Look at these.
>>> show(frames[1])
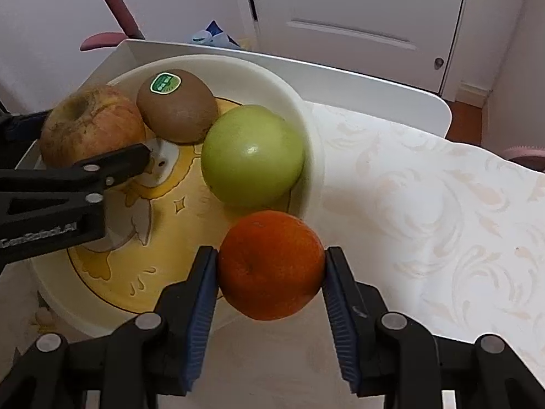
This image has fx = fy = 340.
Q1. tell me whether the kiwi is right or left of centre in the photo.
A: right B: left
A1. B

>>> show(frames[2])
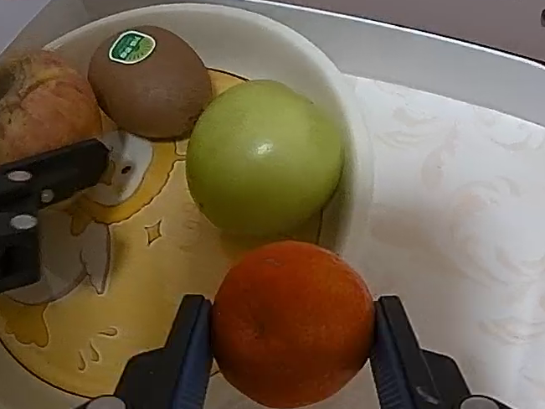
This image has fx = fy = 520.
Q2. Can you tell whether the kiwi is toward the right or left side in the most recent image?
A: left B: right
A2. A

